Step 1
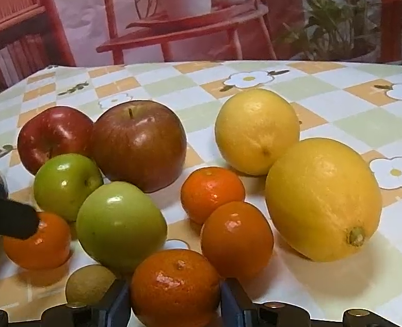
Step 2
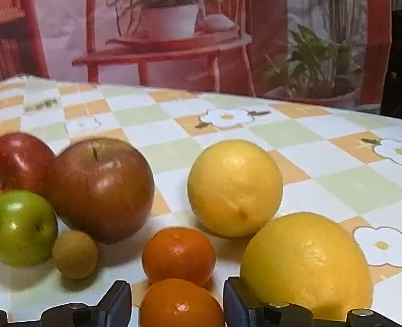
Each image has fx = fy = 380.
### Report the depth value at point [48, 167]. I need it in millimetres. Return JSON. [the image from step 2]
{"answer_mm": 243}

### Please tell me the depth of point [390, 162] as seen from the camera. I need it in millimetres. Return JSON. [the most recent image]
{"answer_mm": 304}

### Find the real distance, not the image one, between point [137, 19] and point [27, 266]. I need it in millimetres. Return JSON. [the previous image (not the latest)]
{"answer_mm": 822}

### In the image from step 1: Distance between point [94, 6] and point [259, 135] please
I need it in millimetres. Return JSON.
{"answer_mm": 785}

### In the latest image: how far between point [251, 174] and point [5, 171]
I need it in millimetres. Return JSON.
{"answer_mm": 158}

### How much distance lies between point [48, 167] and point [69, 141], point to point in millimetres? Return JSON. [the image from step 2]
{"answer_mm": 134}

